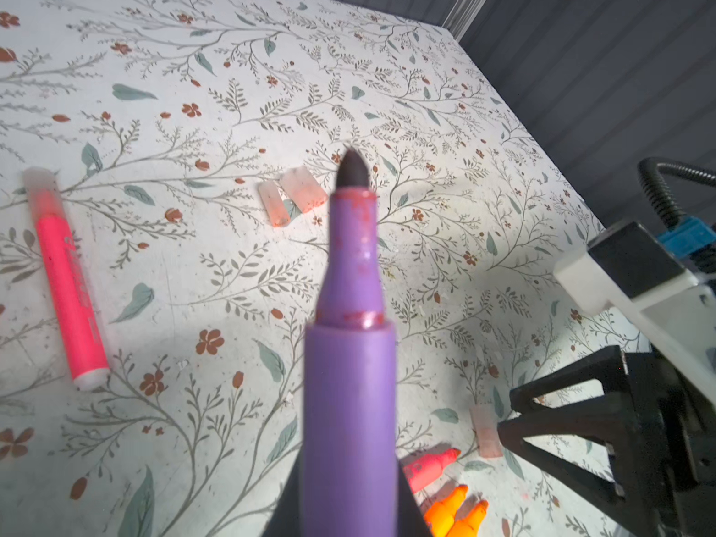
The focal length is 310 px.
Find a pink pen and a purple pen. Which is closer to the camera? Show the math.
Pink pen: at (85, 352), depth ≈ 16.0 cm
Purple pen: at (348, 450), depth ≈ 4.3 cm
Comparison: 4.3 < 16.0
Closer: purple pen
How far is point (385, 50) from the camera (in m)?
0.502
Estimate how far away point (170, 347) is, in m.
0.188
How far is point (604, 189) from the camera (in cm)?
57.6
